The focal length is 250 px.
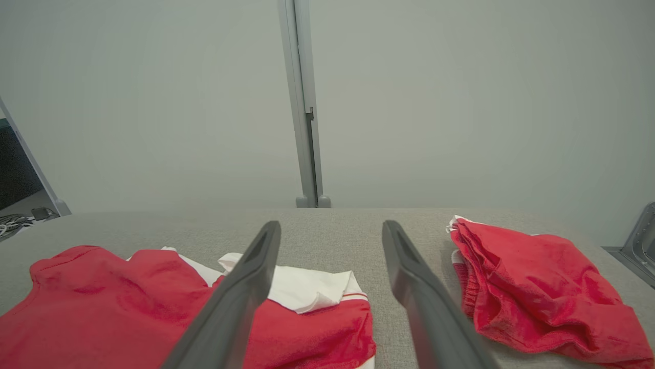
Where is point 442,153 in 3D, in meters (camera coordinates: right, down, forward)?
(0.323, -0.135, 0.682)

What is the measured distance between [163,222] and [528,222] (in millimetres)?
632

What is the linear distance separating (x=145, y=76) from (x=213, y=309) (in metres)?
0.894

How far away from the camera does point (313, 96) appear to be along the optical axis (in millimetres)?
671

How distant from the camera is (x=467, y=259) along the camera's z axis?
237mm

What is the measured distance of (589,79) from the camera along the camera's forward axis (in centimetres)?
54.7

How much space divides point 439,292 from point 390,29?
2.205 feet

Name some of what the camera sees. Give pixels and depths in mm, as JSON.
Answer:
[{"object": "garment", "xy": [127, 303], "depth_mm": 225}]

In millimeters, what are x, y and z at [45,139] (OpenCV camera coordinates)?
(-985, -223, 848)

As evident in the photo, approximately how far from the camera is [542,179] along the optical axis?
2.191 feet

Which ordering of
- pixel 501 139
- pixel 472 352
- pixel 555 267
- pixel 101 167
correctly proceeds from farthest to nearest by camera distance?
pixel 101 167 > pixel 501 139 > pixel 555 267 > pixel 472 352

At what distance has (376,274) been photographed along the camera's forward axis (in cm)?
29.8

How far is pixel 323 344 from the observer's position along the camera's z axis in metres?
0.205

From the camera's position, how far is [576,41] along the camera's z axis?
52.1 centimetres

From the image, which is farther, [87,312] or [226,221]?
[226,221]

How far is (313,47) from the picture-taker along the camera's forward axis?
620 mm

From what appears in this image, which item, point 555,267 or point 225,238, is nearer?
point 555,267

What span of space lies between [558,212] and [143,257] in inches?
38.14
